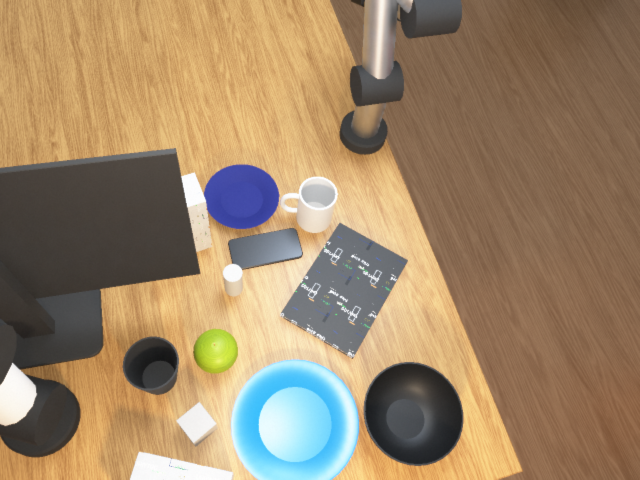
Query: Depth of the cylinder @ <233, 280> from the viewer?
1) 1.115m
2) 0.509m
3) 0.106m
4) 0.233m
Result: 1)
Query: How far is pixel <325, 135> from me, looking through this camera?
1) 2.636m
2) 1.375m
Result: 2)
Query: Along the viewing direction, how far away is the block @ <197, 424>?
1) 1.023m
2) 0.484m
3) 0.229m
Result: 1)
Query: Pixel <398, 445> vs pixel <262, 192>: is the first one farther from the camera?
1) Yes
2) No
Result: 2)
Query: Which is closer to the camera if you compare pixel <544, 459> and pixel <365, 27>?
1) pixel <544, 459>
2) pixel <365, 27>
Result: 2)
Query: How far away from the viewer does the plate @ <295, 422> sit?
1) 0.540m
2) 2.175m
3) 1.083m
Result: 3)
